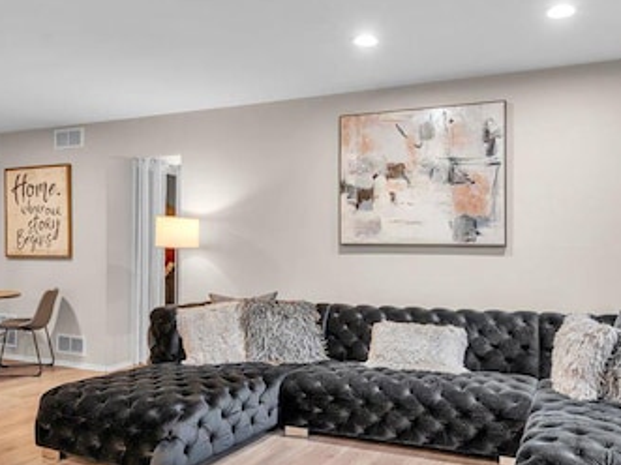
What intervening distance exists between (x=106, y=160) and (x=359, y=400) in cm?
374

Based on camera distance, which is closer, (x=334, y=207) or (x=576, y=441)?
(x=576, y=441)

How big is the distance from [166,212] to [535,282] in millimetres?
4396

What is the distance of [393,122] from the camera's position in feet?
13.9

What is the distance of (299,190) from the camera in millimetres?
4635

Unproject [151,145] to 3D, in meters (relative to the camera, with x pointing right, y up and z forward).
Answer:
(-1.53, 0.84, 5.42)

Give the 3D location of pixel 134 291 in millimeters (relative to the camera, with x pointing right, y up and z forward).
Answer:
(-1826, -630, 5780)

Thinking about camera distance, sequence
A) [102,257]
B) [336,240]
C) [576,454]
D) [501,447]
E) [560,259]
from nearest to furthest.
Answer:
[576,454], [501,447], [560,259], [336,240], [102,257]

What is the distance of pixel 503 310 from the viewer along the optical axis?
382 centimetres

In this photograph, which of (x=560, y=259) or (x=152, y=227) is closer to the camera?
(x=560, y=259)

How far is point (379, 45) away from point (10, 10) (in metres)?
2.11

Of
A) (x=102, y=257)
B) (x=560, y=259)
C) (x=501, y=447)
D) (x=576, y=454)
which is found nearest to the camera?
(x=576, y=454)

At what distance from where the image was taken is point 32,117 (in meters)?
5.53

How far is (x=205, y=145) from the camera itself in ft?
16.8

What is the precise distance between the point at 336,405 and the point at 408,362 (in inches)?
22.7

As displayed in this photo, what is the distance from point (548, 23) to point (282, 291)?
2871 mm

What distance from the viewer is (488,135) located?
12.8 feet

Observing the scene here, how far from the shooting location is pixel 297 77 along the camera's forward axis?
412 centimetres

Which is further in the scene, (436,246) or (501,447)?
(436,246)

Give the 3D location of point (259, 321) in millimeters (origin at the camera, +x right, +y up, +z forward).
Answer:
(-360, -663, 3987)

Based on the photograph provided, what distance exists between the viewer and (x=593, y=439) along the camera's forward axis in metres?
2.12

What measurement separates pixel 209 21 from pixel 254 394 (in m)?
2.25

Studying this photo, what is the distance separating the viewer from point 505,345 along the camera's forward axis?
3523 mm
